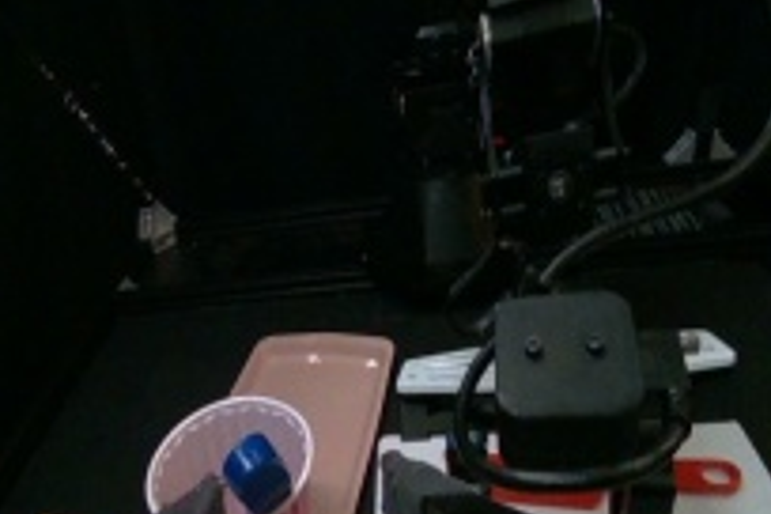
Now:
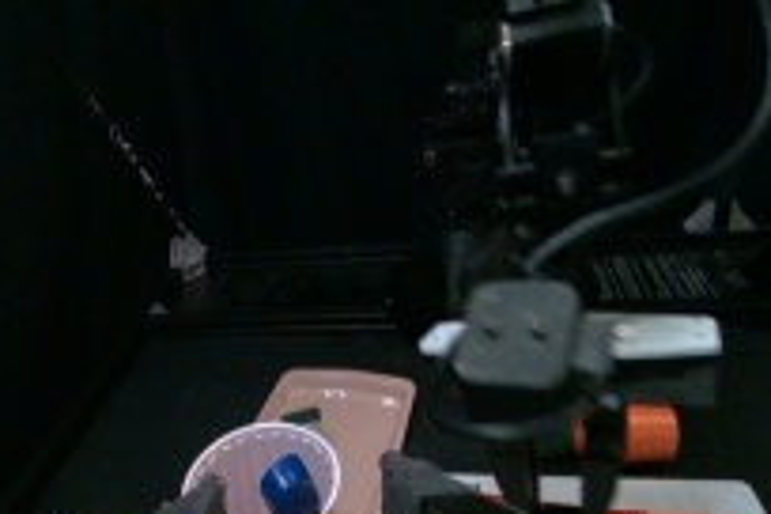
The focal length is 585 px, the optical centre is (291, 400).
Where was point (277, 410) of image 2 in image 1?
[251, 381]
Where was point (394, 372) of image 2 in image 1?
[372, 332]
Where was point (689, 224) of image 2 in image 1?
[670, 157]
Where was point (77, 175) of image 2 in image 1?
[31, 150]
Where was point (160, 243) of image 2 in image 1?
[127, 215]
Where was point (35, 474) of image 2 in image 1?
[3, 467]
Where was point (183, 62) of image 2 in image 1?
[141, 22]
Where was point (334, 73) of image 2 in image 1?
[299, 23]
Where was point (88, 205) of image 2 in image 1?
[46, 181]
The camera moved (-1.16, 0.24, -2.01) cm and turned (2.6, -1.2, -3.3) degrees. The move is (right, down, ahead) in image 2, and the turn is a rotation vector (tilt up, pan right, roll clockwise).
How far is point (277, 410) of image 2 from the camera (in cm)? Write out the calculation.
Match in image 1: (251, 381)
Lens distortion: small
Without the rotation = (251, 381) rotated by (-2.6, 1.2, 3.3) degrees = (264, 406)
Parallax in x = 264 - 277 = -13 px
Pixels from centre = 264 - 291 = -27 px
Depth = (focal length · move right - pixels from centre · move ahead) / parallax = (585 · (-1.16) - (-27) · (-2.01)) / (-13) = (-678.6 - 54.27) / (-13) = -732.87 / (-13) = 56.4 cm
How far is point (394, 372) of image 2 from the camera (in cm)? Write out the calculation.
Match in image 1: (372, 332)
Lens distortion: small, but non-square pixels can throw off triangulation
Depth ≈ 59.5 cm
